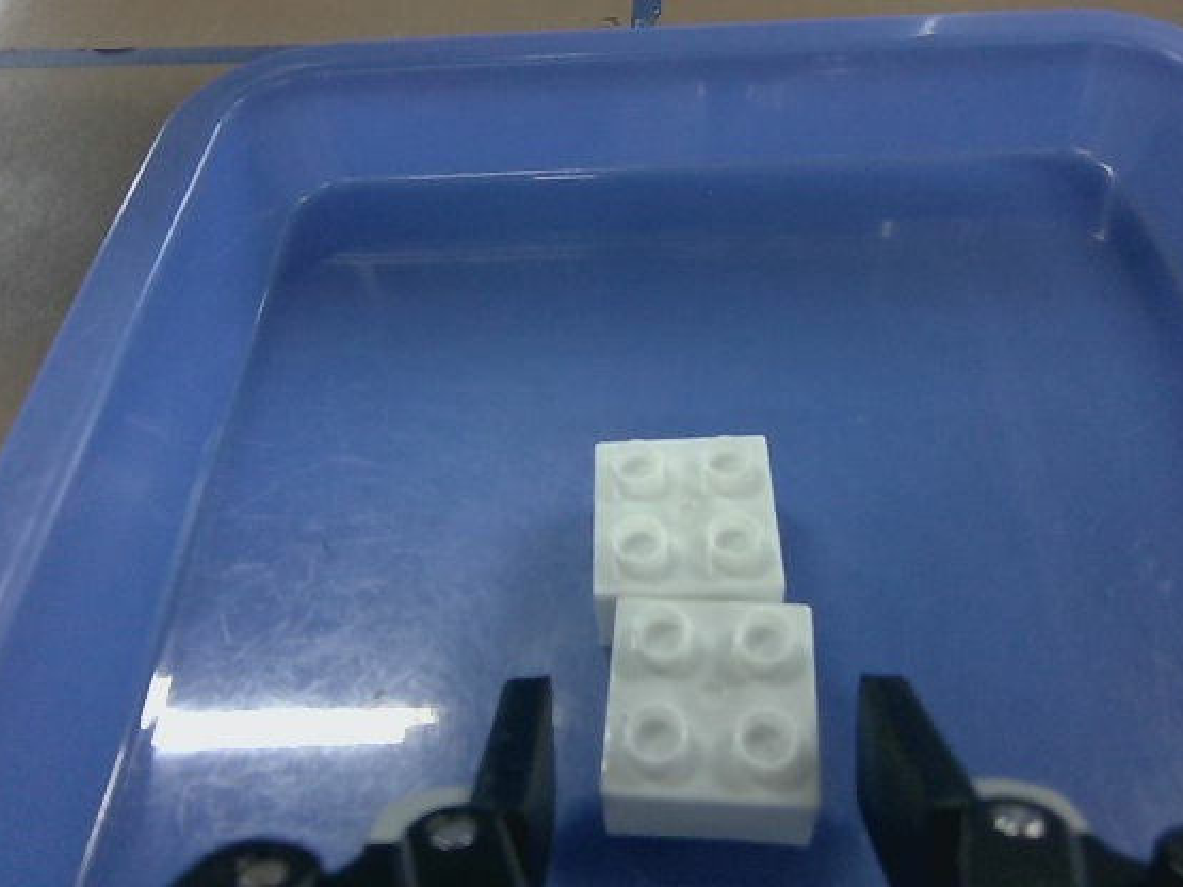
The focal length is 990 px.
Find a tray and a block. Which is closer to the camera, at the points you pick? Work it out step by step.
Tray: at (983, 259), depth: about 24.2 cm
Block: at (708, 736), depth: about 14.6 cm
Comparison: 14.6 < 24.2
Closer: block
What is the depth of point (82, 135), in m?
0.297
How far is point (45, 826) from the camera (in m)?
0.158
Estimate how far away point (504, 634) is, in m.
0.183
